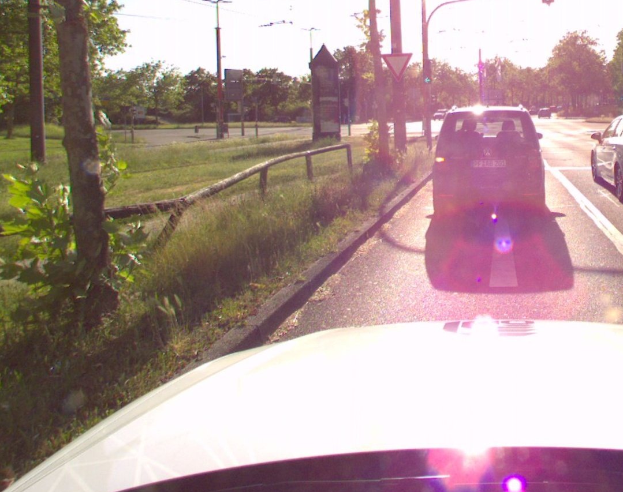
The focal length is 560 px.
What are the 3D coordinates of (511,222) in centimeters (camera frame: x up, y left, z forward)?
(21, -266, 736)

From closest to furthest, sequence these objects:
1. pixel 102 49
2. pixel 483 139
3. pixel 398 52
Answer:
pixel 483 139, pixel 398 52, pixel 102 49

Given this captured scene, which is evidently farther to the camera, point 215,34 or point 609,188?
point 215,34

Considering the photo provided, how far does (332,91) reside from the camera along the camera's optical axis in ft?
100

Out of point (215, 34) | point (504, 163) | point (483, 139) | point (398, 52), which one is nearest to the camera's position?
point (504, 163)

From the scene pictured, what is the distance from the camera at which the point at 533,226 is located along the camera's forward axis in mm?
7049

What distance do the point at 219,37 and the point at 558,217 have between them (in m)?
50.8

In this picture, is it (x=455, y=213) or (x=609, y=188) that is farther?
(x=609, y=188)

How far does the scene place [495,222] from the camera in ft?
24.2

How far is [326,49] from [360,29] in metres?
19.3

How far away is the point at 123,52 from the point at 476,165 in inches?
1211

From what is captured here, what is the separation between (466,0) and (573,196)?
9.62 meters

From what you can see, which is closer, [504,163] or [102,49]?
[504,163]

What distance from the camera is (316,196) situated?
8.08 m

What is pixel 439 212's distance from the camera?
8.34 metres

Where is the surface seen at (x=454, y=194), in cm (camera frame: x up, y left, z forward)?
(65, -201, 797)

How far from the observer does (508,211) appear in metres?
8.03

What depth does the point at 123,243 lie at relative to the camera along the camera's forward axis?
4460 millimetres

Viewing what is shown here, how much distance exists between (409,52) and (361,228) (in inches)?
335

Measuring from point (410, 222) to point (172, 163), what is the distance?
539 inches

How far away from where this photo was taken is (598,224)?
6746mm

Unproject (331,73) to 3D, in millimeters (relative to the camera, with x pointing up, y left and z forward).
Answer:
(8957, -914, 30221)

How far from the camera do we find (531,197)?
7.63 metres
